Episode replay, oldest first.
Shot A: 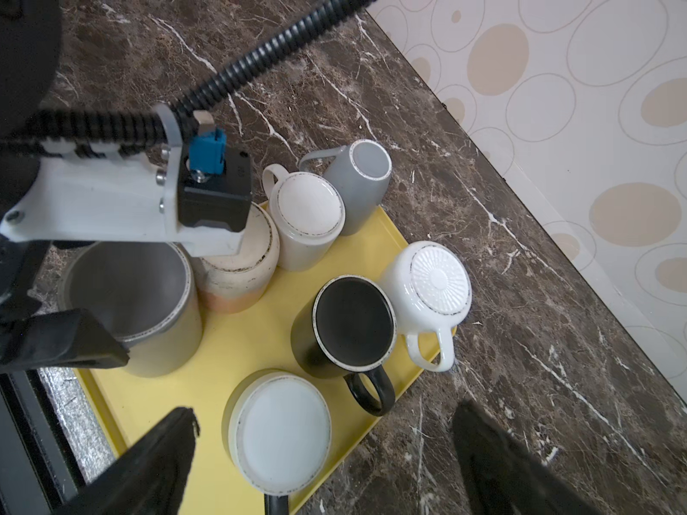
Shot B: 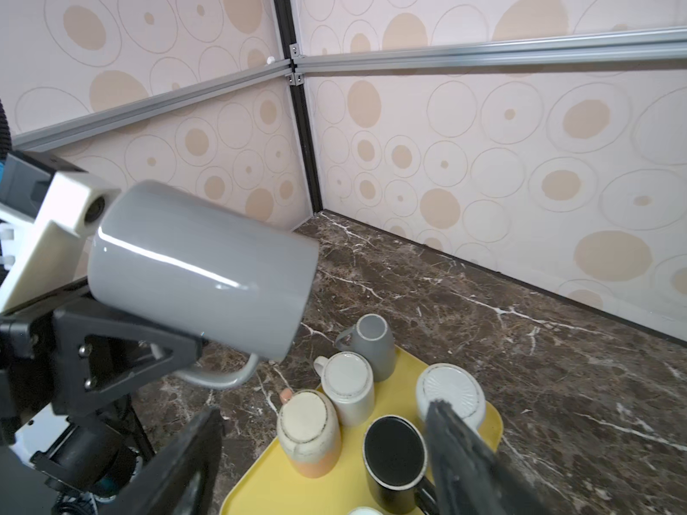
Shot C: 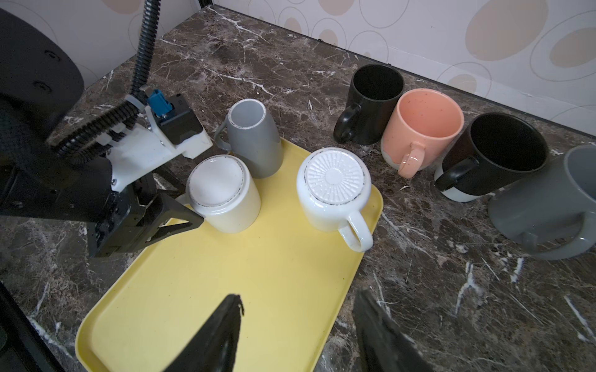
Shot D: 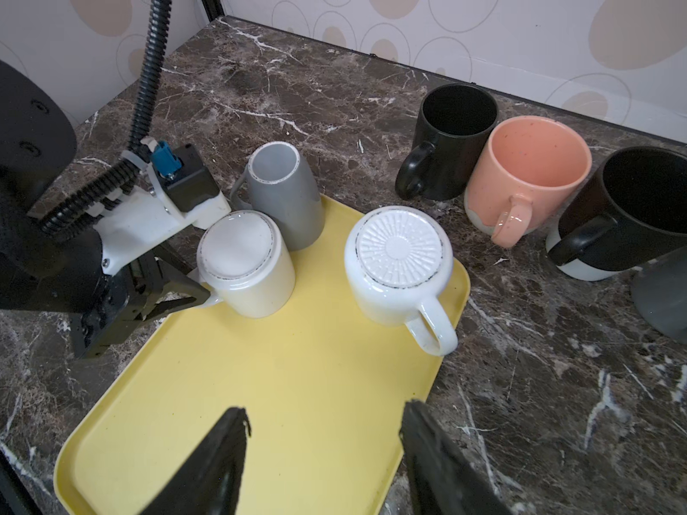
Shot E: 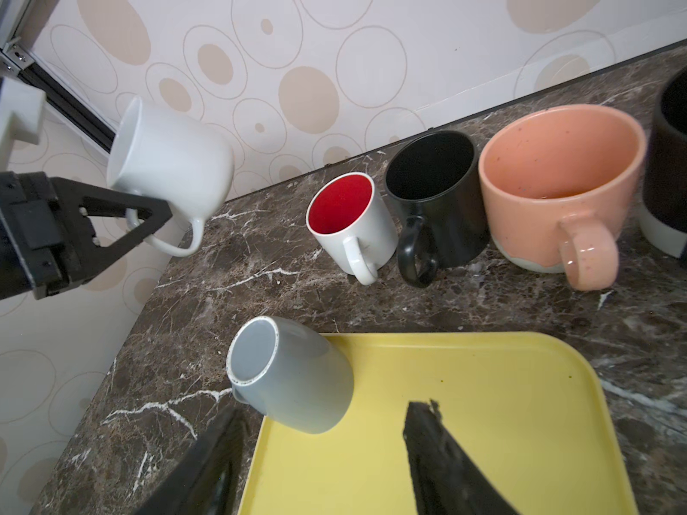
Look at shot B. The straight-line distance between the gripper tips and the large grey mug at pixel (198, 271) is 4.2 inches.
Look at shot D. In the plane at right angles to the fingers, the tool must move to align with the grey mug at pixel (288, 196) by 1.3 inches to the left and 0.3 inches up.
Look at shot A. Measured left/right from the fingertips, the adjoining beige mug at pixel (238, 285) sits 2.7 inches to the left.
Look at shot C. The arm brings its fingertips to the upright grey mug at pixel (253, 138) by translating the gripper 2.2 inches to the left, 0.4 inches up and 8.6 inches forward.
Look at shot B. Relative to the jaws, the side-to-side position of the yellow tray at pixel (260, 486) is 3.6 inches to the left.
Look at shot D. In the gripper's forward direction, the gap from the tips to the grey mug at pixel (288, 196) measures 8.5 inches.
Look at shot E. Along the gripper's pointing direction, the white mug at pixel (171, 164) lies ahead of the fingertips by 7.2 inches.
